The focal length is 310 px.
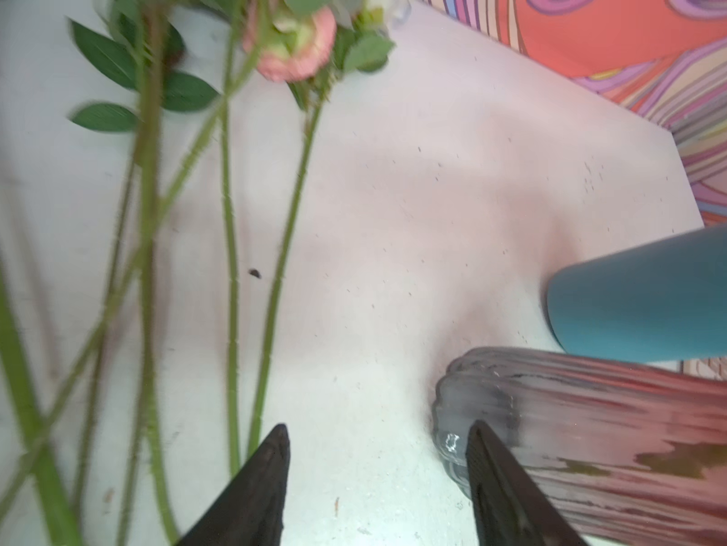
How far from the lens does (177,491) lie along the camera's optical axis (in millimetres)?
171

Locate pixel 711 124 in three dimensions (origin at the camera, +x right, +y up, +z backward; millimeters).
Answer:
(686, 274, -565)

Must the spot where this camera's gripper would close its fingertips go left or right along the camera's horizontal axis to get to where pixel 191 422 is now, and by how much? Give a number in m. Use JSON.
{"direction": "left", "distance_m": 0.103}

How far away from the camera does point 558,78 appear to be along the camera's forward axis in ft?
1.50

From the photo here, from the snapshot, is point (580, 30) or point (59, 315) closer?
point (59, 315)

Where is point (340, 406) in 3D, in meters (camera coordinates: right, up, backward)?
(-0.016, -0.086, -0.212)

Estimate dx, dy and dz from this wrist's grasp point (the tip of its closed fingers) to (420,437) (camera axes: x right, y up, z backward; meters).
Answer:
(0.039, -0.065, -0.131)

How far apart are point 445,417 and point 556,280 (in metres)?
0.19

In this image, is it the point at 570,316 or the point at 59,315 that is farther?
the point at 570,316

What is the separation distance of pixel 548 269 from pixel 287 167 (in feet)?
0.94

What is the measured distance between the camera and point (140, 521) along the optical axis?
0.16 meters

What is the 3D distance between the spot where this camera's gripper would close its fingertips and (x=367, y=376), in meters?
0.13

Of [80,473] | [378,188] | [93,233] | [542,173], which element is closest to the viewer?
[80,473]

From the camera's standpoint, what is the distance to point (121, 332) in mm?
180

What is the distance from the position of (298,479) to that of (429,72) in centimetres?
38.9

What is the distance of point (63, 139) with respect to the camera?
196mm

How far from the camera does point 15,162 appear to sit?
7.24 inches

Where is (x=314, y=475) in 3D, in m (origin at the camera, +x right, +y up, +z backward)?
(-0.031, -0.119, -0.196)

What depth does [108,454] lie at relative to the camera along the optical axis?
165mm

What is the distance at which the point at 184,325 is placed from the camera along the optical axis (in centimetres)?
19.2

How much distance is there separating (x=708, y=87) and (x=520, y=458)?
772 mm

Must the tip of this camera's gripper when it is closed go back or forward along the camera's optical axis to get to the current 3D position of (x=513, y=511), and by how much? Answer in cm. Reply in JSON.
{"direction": "back", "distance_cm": 3.0}

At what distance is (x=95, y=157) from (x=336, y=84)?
198 millimetres

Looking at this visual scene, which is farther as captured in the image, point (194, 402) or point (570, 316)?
point (570, 316)

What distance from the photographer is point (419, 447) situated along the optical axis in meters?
0.22

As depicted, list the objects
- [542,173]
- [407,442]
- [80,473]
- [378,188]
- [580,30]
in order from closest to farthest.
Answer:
1. [80,473]
2. [407,442]
3. [378,188]
4. [542,173]
5. [580,30]

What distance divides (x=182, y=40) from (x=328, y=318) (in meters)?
0.23
